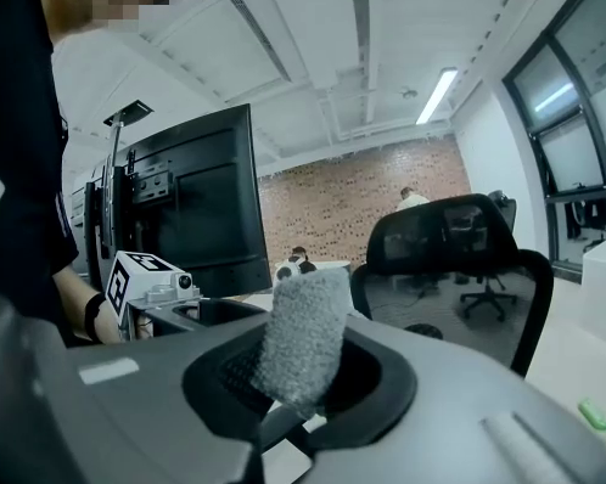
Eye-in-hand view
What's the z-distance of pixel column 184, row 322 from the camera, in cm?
14.1 cm
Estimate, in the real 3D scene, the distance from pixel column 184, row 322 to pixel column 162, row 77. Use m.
2.200 m
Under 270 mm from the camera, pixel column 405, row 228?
No
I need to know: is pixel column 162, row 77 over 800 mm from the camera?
Yes
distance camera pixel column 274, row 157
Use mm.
3317 mm
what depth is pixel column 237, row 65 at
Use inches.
52.2 in
